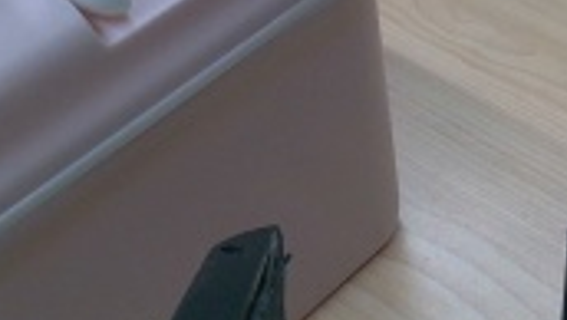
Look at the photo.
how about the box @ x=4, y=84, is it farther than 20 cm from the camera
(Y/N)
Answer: N.
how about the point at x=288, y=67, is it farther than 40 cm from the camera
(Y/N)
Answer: N.
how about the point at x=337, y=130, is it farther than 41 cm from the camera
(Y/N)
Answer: N.
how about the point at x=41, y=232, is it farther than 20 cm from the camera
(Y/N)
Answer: N.
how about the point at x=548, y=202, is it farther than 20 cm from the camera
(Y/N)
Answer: Y.
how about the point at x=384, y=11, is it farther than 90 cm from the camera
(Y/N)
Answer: N.
